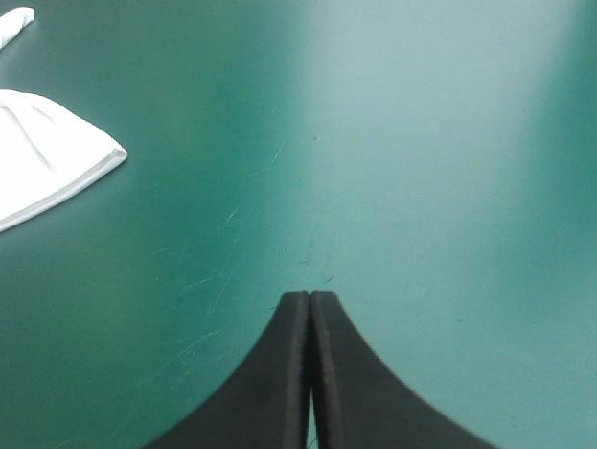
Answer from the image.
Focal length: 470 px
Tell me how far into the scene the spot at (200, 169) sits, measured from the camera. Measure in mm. 433
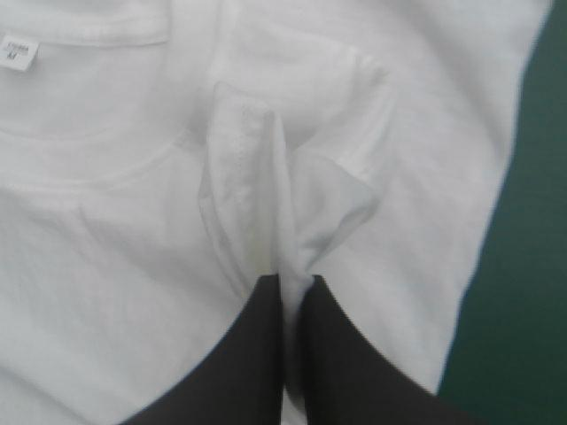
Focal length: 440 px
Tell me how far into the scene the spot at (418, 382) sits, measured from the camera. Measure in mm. 189
